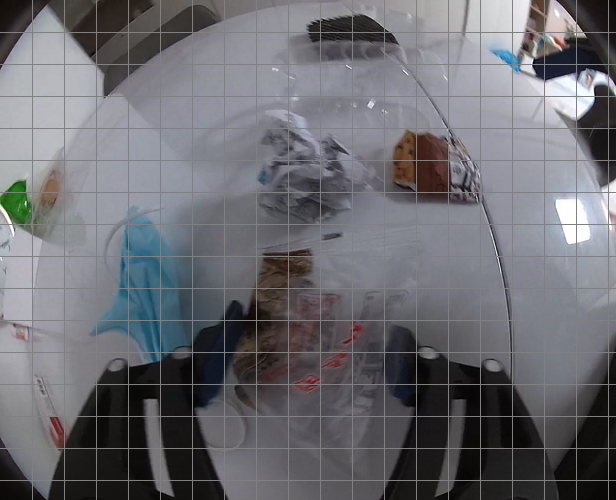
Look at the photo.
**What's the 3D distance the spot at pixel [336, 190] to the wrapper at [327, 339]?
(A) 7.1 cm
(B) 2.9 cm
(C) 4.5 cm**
(A)

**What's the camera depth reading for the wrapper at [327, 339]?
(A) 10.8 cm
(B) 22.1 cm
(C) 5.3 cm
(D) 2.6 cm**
(A)

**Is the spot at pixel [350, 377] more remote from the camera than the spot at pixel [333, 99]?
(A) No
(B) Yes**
(A)

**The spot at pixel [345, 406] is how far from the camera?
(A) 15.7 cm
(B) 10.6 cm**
(B)

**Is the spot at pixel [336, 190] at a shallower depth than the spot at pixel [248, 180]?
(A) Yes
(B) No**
(A)

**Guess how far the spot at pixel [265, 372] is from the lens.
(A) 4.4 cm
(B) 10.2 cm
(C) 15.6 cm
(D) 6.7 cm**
(B)

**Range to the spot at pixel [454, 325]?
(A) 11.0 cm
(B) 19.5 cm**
(A)

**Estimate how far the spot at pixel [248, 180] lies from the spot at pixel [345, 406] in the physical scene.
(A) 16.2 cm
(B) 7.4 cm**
(A)

